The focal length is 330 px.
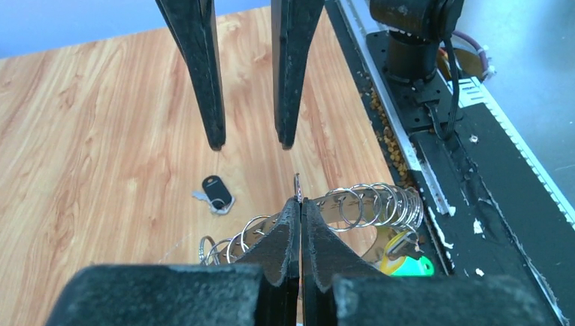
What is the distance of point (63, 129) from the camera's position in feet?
1.558

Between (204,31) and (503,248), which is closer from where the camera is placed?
(204,31)

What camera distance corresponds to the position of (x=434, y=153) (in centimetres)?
35.3

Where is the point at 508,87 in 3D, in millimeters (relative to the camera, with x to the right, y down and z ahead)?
(278, -95, 391)

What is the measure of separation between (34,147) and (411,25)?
1.658 ft

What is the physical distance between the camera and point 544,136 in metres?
0.341

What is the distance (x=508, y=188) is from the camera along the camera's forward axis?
1.014 feet

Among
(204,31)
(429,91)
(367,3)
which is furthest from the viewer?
(367,3)

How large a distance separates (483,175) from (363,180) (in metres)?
0.123

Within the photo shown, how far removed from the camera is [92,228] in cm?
36.5

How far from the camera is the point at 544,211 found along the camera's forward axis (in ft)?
0.953

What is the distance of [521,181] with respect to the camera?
0.311 meters

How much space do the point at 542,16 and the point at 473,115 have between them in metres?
0.251

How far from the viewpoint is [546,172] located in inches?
12.39

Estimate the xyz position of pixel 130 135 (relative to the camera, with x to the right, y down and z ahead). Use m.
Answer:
(-0.210, -0.037, 0.446)

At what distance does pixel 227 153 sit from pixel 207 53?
29.7 centimetres

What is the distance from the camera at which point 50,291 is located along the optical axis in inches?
12.85

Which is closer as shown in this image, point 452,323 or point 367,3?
point 452,323

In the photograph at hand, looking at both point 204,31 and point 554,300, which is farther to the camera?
point 554,300

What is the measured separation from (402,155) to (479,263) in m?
0.139

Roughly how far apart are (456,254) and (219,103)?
0.265m

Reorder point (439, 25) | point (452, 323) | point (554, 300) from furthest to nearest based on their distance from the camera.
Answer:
point (439, 25), point (554, 300), point (452, 323)

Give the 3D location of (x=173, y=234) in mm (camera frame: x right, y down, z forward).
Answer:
(-118, 74, 344)
